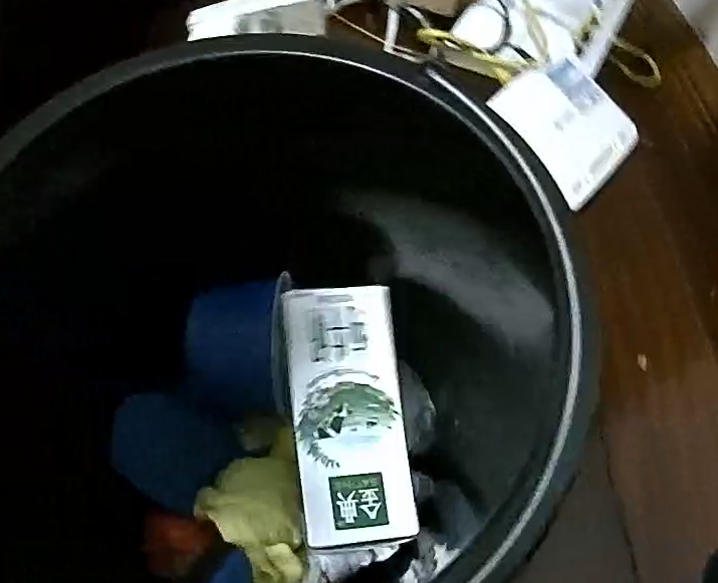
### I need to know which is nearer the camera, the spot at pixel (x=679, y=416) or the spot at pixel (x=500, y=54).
The spot at pixel (x=679, y=416)

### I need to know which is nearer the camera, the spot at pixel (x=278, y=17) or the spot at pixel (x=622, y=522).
The spot at pixel (x=622, y=522)

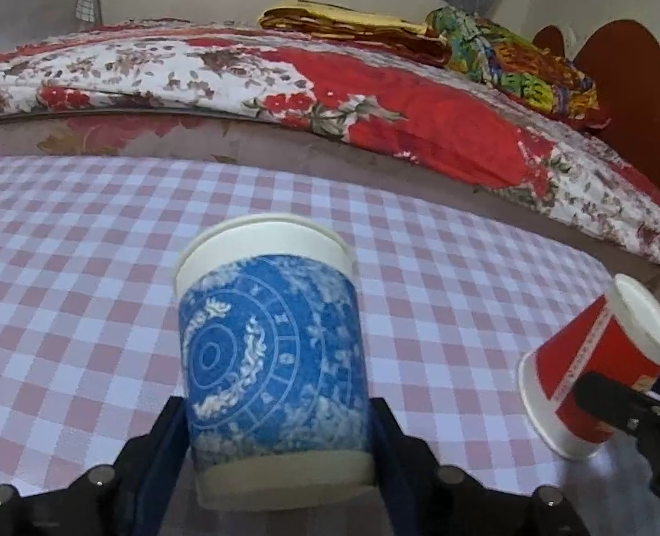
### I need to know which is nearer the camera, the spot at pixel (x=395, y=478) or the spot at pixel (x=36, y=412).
The spot at pixel (x=395, y=478)

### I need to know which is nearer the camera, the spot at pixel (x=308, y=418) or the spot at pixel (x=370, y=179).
The spot at pixel (x=308, y=418)

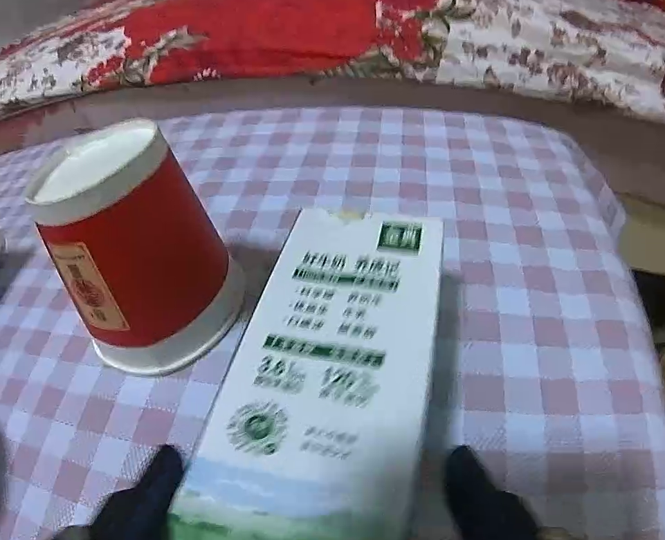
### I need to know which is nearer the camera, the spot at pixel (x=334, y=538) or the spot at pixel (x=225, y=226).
The spot at pixel (x=334, y=538)

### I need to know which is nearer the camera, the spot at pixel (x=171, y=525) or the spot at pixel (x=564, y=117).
The spot at pixel (x=171, y=525)

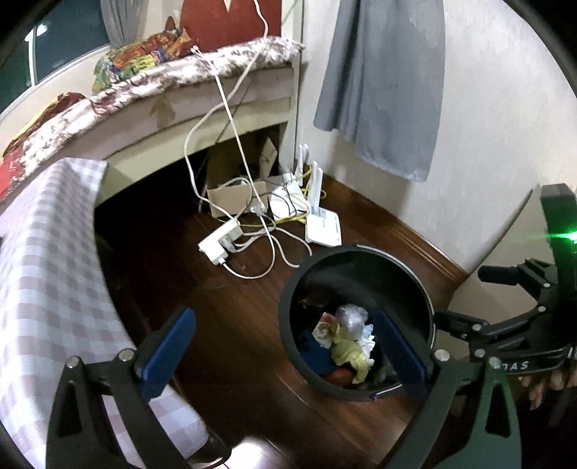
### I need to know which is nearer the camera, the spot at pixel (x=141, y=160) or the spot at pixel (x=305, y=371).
The spot at pixel (x=305, y=371)

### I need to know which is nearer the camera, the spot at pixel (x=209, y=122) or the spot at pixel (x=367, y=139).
The spot at pixel (x=367, y=139)

